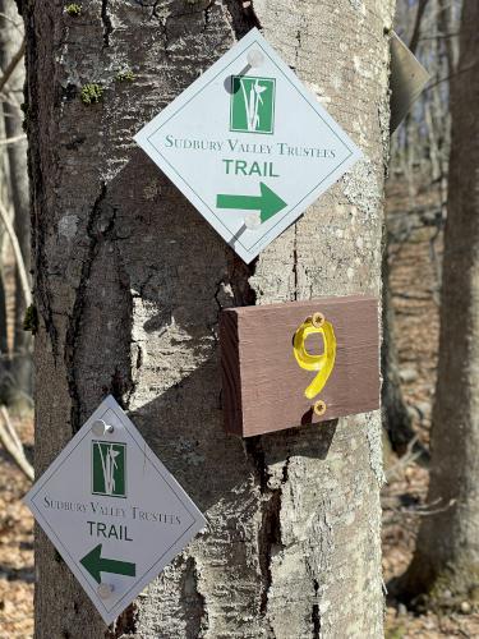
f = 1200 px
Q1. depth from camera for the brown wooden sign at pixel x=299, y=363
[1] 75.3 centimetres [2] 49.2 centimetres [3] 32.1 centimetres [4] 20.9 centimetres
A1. 1

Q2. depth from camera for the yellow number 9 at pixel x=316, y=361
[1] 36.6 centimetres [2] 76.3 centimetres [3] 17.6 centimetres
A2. 2

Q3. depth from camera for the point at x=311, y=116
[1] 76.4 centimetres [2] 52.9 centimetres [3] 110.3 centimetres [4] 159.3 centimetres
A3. 1

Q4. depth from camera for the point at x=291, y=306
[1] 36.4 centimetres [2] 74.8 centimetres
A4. 2

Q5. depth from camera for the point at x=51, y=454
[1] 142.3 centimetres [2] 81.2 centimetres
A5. 2

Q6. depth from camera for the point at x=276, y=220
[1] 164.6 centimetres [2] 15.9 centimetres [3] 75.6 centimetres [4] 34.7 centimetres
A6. 3

